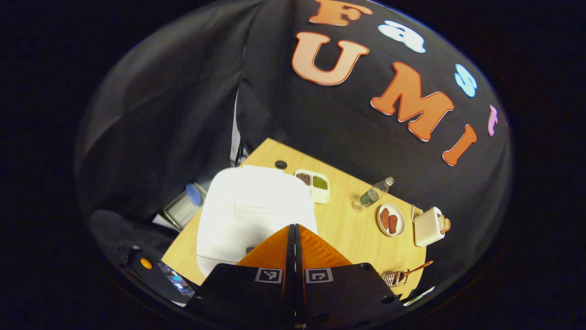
Give me the depth of the blue-lidded jar at (193, 194). Round it. Reply in plain English. Answer: From where the picture was taken, the blue-lidded jar at (193, 194) is about 39 inches away.
So how far away from us is the divided grain tray at (313, 184) in this picture? Round it. Reply in plain English. Answer: The divided grain tray at (313, 184) appears at a camera distance of 24 inches.
Compute the depth of the wooden table at (348, 229) in camera coordinates. Round it. Reply in plain English. Answer: The camera depth at the wooden table at (348, 229) is 19 inches.
